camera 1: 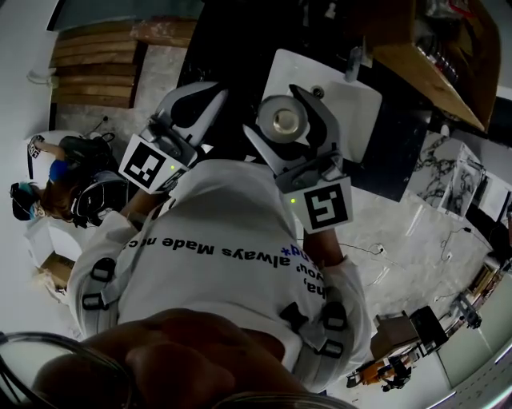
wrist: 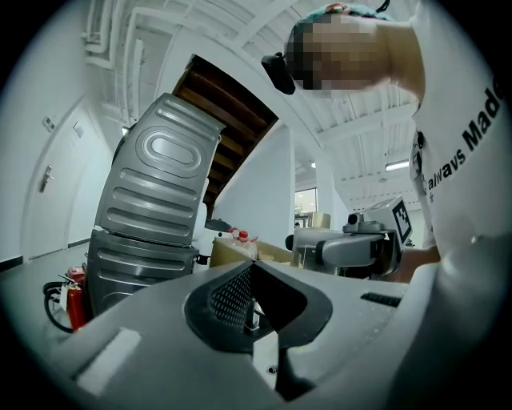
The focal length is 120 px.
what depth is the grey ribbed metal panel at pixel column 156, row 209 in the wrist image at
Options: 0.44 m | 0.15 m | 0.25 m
0.44 m
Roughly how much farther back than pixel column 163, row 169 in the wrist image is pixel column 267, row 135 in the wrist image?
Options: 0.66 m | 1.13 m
1.13 m
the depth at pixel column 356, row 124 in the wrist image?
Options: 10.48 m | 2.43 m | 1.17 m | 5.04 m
1.17 m
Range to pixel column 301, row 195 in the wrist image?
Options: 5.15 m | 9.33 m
5.15 m
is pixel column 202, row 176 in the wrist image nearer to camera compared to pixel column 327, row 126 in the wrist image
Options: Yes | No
Yes
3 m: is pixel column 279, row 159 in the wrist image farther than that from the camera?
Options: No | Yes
No
